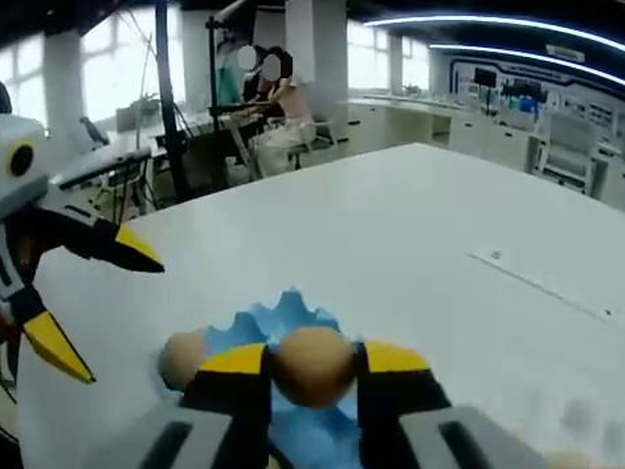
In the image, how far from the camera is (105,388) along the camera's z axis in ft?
0.558

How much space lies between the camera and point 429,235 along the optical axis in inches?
15.65

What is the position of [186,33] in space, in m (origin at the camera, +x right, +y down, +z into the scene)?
(-2.008, -3.092, 3.175)

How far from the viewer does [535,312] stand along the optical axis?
23.5cm

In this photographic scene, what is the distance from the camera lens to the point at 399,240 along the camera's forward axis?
1.275ft

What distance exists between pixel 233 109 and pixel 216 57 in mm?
411

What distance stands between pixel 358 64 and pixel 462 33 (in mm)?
2712

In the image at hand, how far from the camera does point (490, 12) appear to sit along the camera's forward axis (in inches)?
106.32

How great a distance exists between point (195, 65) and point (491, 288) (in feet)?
15.315

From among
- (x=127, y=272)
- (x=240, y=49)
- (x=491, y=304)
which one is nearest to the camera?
(x=491, y=304)

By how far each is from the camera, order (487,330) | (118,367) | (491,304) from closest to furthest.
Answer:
(118,367), (487,330), (491,304)

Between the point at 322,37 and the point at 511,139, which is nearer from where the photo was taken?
the point at 511,139

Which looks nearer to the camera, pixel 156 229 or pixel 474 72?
pixel 156 229

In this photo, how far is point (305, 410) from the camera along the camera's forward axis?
157mm

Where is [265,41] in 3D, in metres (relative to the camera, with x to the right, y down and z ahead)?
(-0.838, -3.349, 3.966)

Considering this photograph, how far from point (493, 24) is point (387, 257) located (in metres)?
6.272

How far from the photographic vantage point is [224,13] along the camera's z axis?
1.293 meters

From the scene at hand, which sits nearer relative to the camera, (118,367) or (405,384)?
(405,384)

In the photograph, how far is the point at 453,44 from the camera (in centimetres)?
466.9

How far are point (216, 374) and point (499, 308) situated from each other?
0.978 feet

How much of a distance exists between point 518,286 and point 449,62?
7.162 metres

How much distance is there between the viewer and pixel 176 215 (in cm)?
47.3

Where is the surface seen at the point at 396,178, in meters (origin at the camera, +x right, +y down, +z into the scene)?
(0.198, -0.130, 0.623)
